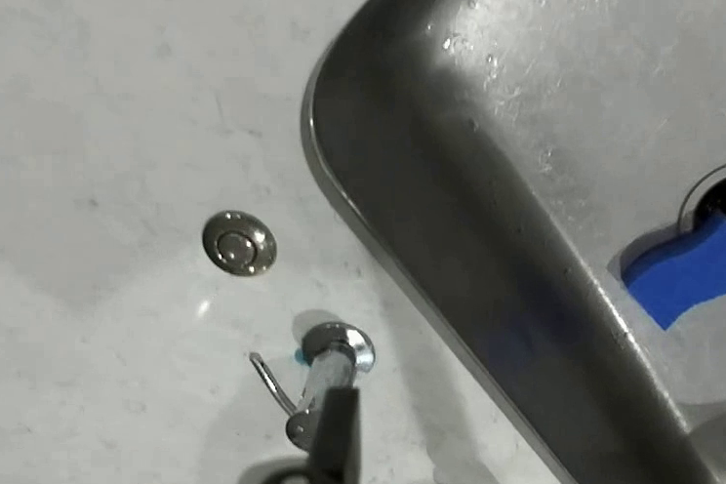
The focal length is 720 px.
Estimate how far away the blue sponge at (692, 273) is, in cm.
72.0
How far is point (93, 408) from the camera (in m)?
0.56
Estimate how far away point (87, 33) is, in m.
0.39
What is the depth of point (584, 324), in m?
0.73
